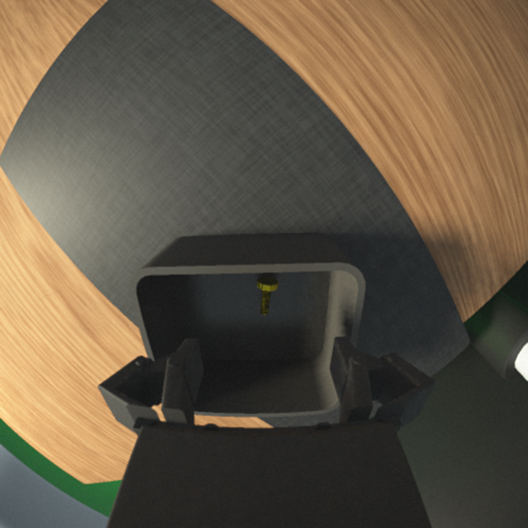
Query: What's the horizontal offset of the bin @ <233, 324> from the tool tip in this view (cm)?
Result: 2.4 centimetres to the left.
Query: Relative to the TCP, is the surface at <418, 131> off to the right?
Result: Yes.
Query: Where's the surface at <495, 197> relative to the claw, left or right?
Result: Right.
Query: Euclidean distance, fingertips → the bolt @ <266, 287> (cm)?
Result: About 5.9 centimetres.
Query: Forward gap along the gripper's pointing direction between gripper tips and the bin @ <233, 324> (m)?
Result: About 0.072 metres.
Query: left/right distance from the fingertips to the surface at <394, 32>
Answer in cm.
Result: 9.3 centimetres to the right.
